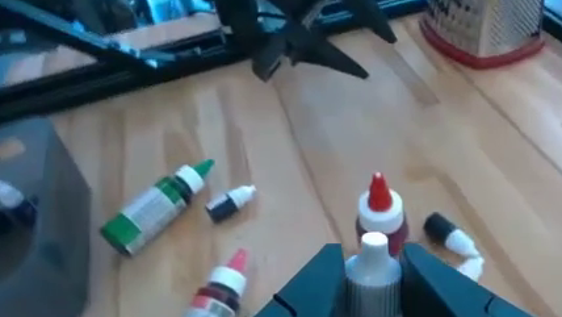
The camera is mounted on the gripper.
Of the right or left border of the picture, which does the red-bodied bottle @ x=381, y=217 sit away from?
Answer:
left
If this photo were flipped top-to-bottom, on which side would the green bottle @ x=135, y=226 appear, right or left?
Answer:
left
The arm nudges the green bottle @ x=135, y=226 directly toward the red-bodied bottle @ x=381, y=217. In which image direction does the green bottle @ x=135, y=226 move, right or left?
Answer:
right
